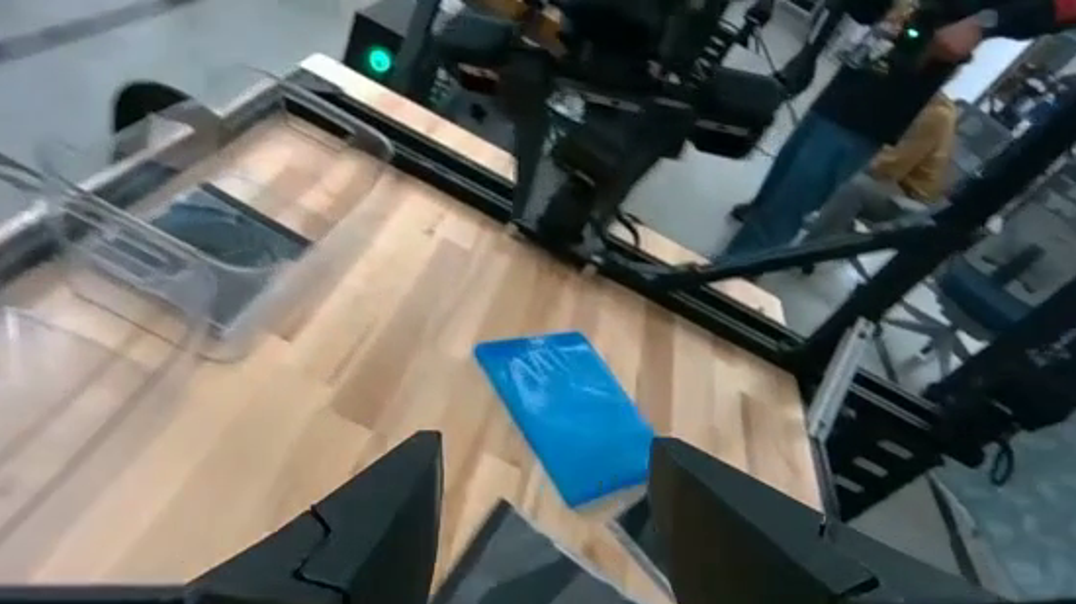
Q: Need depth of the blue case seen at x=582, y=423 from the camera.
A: 59.3 centimeters
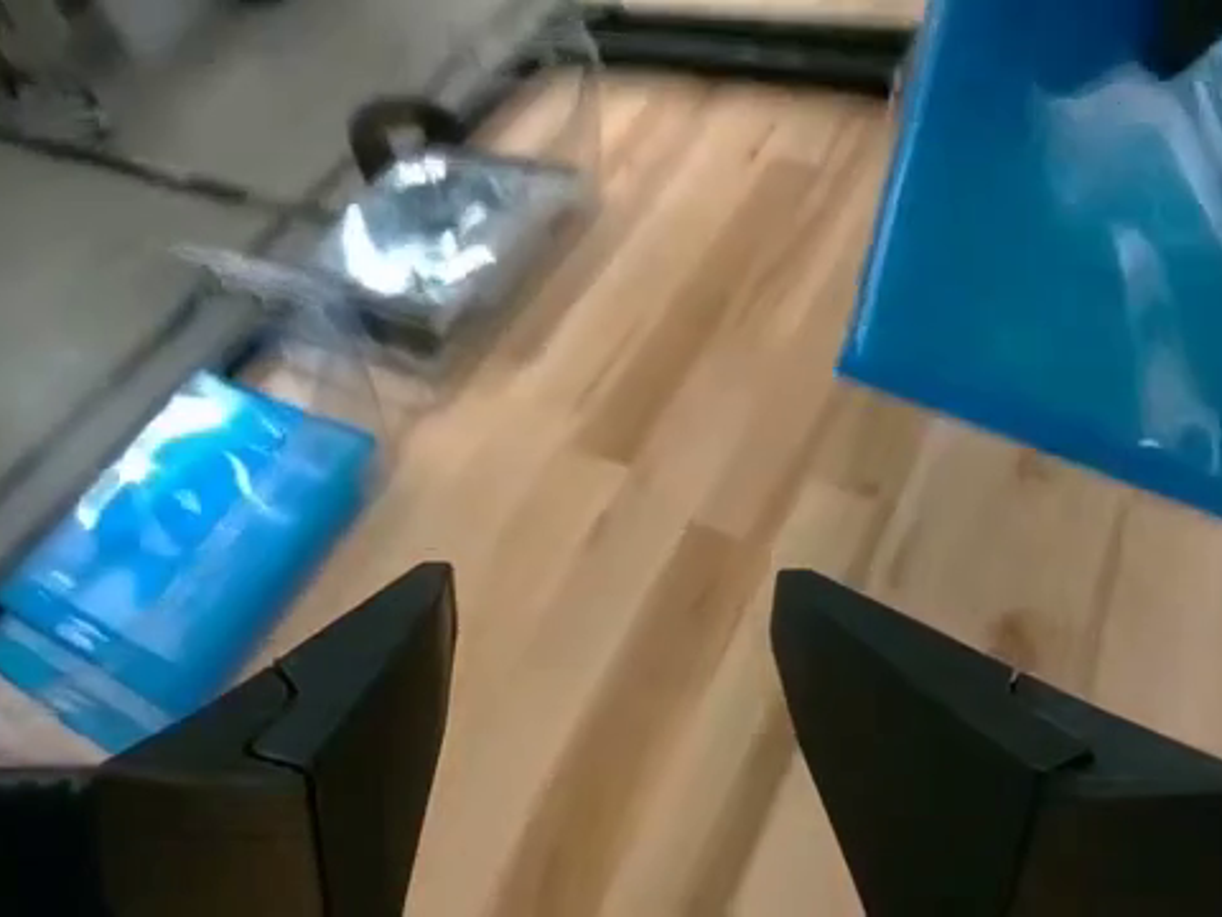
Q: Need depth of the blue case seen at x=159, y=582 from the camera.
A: 41.7 centimeters
